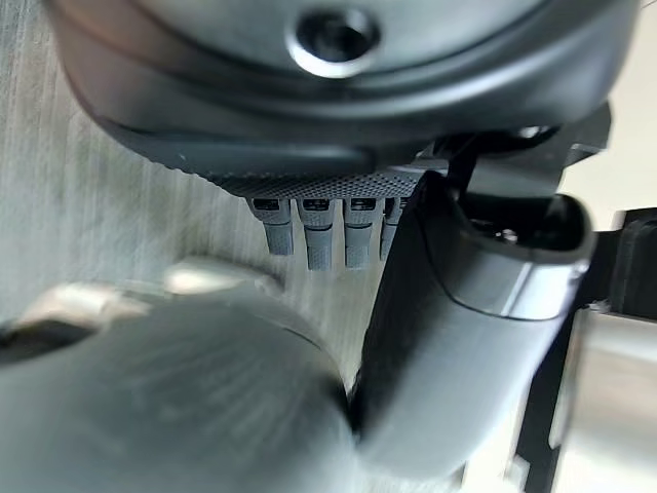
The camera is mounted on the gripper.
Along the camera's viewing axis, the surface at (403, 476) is 9.8 centimeters out.
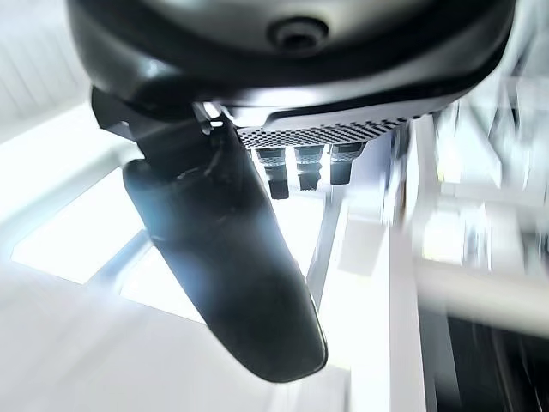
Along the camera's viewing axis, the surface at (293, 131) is 7.5 centimeters out.
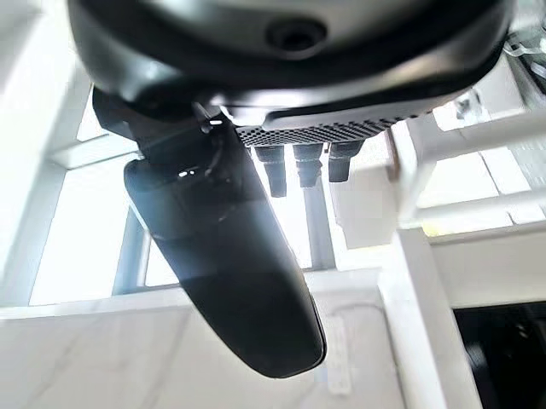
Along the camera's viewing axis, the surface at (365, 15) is 4.3 centimeters out.
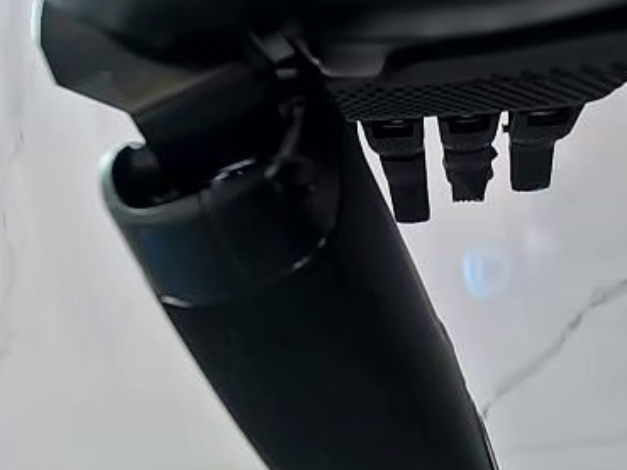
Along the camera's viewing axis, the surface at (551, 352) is 50.3 centimeters out.
